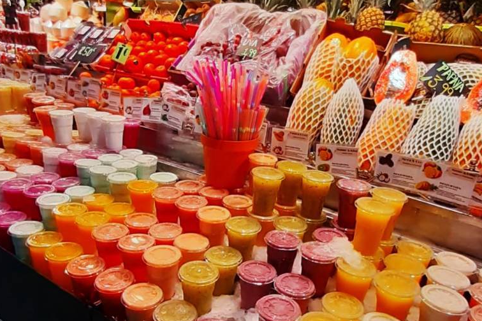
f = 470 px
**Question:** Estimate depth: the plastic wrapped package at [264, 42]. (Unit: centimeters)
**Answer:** 169.3 centimeters

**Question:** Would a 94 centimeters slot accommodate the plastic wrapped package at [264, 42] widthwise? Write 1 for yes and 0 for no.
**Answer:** 1

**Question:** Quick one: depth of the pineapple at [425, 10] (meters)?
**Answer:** 1.962 meters

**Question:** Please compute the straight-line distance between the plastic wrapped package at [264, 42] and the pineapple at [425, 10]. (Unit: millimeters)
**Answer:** 754 millimeters

